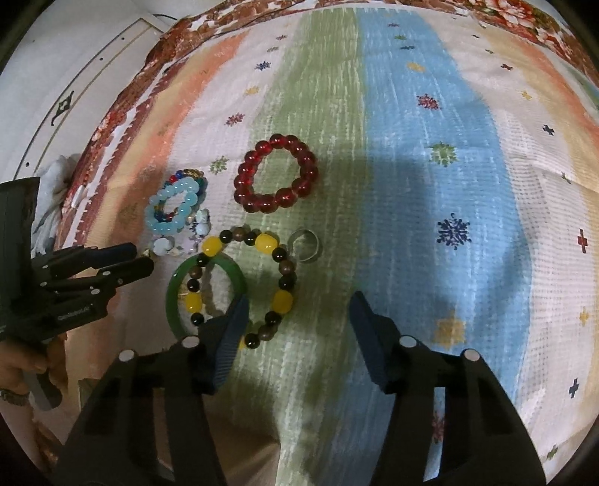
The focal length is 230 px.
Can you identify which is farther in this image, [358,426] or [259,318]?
[259,318]

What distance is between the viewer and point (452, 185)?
12.4 centimetres

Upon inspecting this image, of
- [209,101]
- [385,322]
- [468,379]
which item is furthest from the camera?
[209,101]

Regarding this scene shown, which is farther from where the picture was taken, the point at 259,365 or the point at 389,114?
the point at 389,114

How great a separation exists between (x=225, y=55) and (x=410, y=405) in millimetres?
498

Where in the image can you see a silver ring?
(305,243)

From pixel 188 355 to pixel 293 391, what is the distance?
0.259 ft

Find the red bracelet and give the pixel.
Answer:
[277,173]

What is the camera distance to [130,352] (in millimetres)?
60

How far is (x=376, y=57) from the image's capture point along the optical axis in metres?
0.187

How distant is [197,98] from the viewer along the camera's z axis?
26.4 cm

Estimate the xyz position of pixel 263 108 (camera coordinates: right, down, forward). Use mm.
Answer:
(-37, -137, 206)

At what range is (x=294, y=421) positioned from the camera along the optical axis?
0.108 meters

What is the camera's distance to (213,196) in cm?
18.3

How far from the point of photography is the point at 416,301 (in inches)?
4.44

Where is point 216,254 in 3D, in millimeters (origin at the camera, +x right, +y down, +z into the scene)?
(-60, 9, 158)

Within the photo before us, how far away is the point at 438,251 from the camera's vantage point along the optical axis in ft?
0.382

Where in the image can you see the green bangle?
(183, 270)

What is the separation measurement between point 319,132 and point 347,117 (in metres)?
0.029

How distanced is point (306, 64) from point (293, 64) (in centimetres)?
2.1
